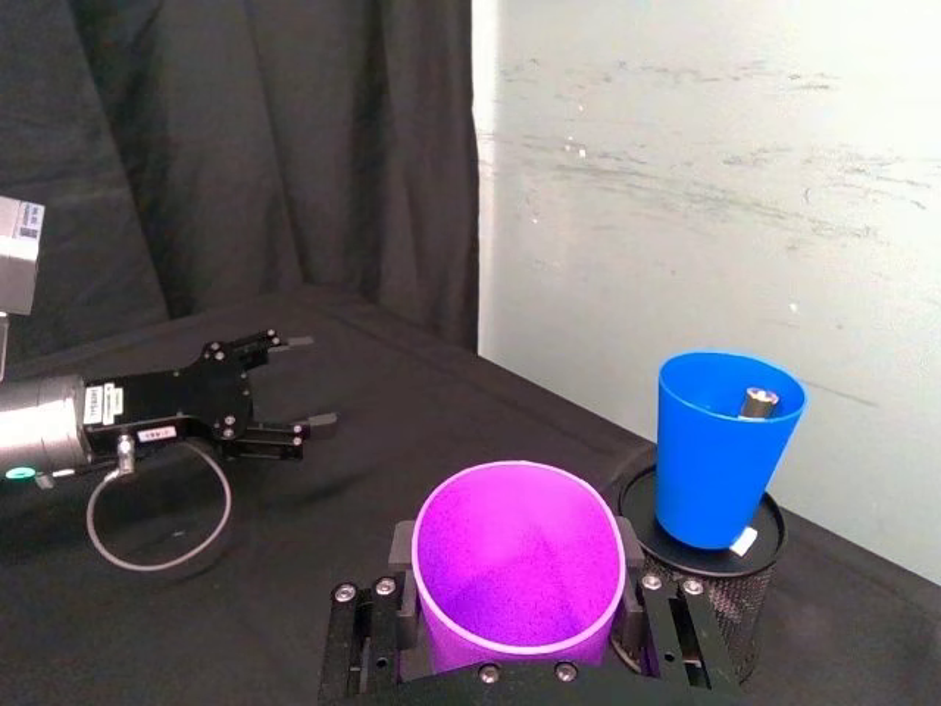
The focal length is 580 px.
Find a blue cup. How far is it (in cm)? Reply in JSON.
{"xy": [716, 456], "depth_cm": 24.8}
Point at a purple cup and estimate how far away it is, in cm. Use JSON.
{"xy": [518, 550], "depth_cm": 17.4}
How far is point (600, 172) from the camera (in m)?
0.818
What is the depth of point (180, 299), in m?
0.800
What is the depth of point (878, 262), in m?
0.602
